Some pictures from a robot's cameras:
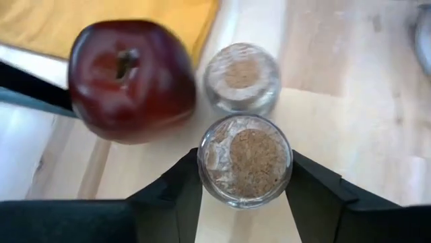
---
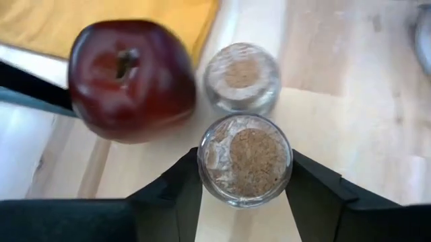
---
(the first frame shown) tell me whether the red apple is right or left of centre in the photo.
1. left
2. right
1.

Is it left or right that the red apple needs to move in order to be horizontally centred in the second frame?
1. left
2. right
2.

